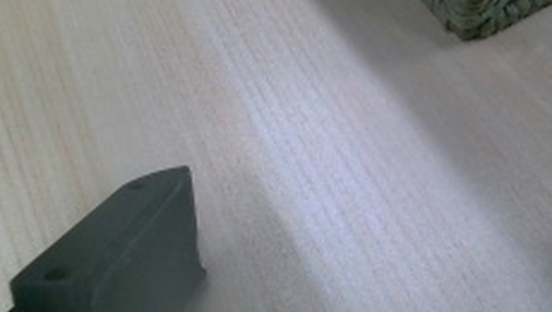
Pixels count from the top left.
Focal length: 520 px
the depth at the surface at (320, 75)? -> 12.4cm
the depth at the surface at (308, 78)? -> 12.4cm
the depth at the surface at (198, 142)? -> 12.0cm
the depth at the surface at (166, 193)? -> 7.9cm
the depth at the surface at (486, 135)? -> 10.9cm
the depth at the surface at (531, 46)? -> 11.9cm
